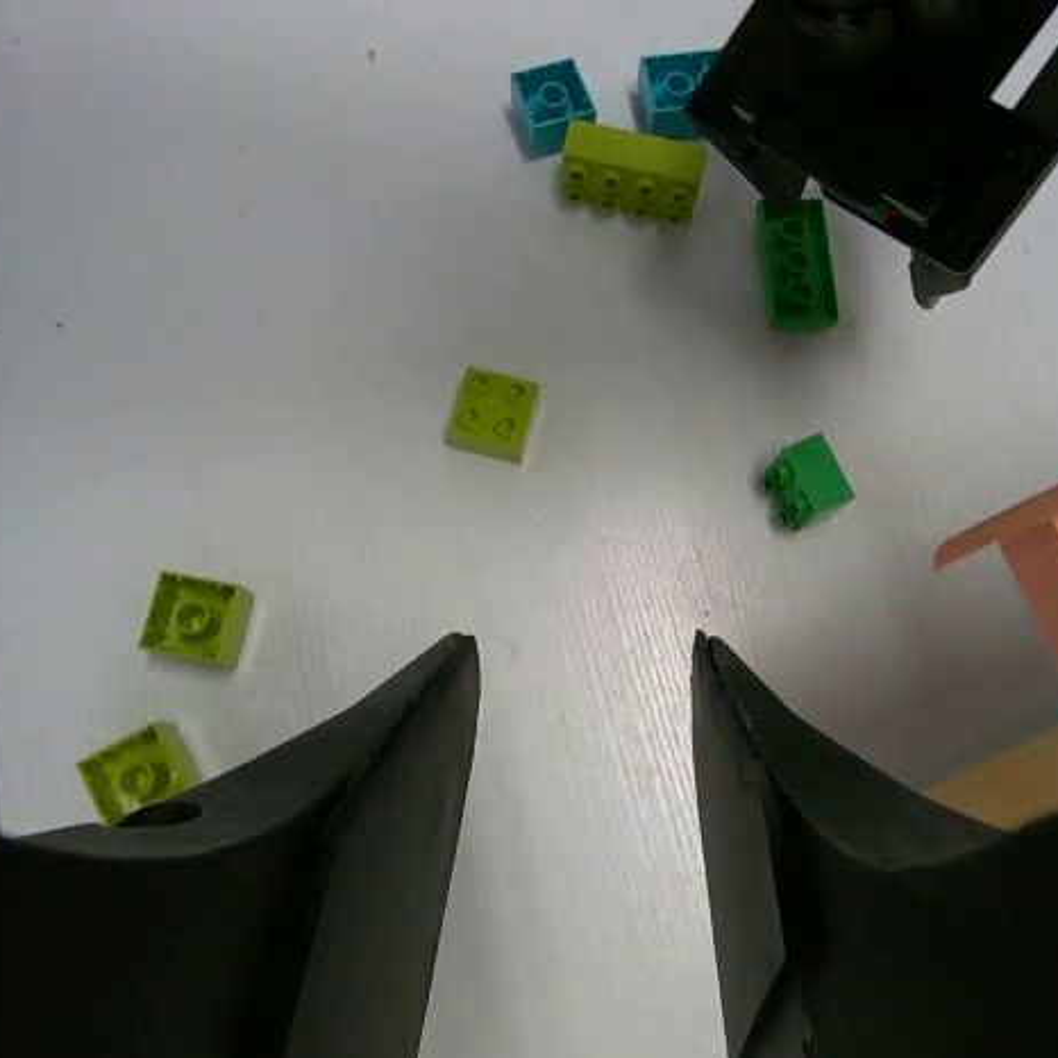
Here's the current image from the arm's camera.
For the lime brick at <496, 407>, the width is 3 centimeters.
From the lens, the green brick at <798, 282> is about 41 centimeters away.
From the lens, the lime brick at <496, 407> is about 38 centimeters away.
